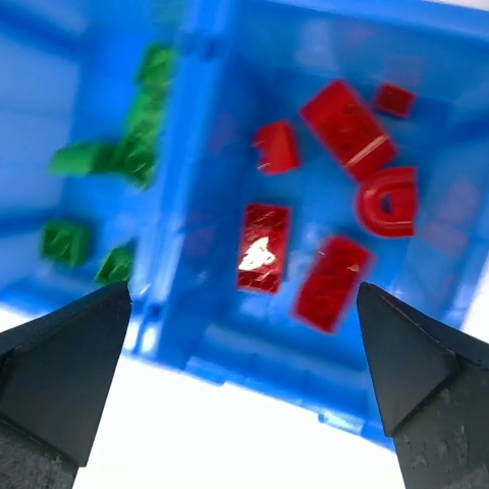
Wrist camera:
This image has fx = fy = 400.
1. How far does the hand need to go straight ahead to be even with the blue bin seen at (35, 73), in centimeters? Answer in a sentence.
To be level with the blue bin seen at (35, 73), the gripper must still advance 18.0cm.
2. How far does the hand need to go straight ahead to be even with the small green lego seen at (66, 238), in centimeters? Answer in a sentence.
To be level with the small green lego seen at (66, 238), the gripper must still advance 12.4cm.
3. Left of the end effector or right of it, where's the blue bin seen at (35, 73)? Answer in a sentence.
The side of the gripper that the blue bin seen at (35, 73) is on is the left.
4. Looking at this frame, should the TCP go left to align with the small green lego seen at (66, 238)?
Yes.
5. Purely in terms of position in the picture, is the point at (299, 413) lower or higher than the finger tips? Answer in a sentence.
In the picture, the point at (299, 413) appears lower than the finger tips.
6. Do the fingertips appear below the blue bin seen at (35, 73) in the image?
Yes.
